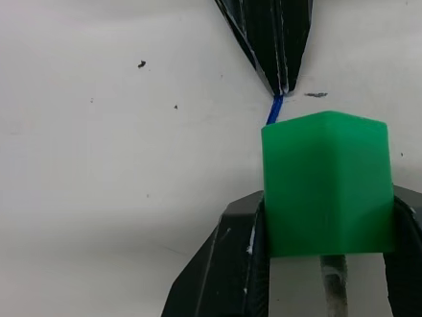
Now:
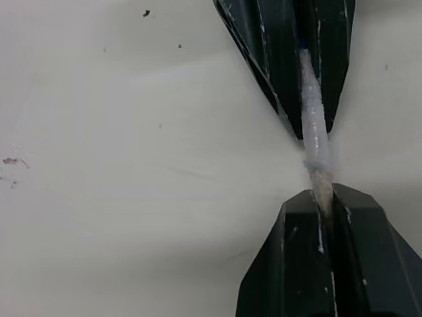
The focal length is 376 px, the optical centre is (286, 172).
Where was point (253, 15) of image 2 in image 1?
moved
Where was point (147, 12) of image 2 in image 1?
[143, 64]
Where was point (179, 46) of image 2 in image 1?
[176, 108]
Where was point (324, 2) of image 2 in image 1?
moved
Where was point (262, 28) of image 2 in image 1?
moved
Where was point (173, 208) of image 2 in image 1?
[156, 285]
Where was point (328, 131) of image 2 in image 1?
moved
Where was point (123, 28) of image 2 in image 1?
[115, 79]
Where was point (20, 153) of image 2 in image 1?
out of view
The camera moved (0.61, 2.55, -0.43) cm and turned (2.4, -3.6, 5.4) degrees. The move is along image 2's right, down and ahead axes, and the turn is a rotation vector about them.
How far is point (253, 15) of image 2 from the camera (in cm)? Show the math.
In image 1: it moved, so can't triangulate
Depth ≈ 8.3 cm
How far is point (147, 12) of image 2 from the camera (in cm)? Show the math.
In image 1: (143, 64)
Lens distortion: small
Corrected for the turn = (143, 64) rotated by (-2.4, 3.6, -5.4) degrees = (162, 95)
Disparity in y = 95 − 12 = 83 px
Pixels from centre = 95 − 172 = -77 px
Depth = (focal length × move down − pixels from centre × move ahead) ÷ disparity = (376 × 2.55 − (-77) × (-0.43)) ÷ 83 = (958.8 − 33.11) ÷ 83 = 925.69 ÷ 83 = 11.2 cm
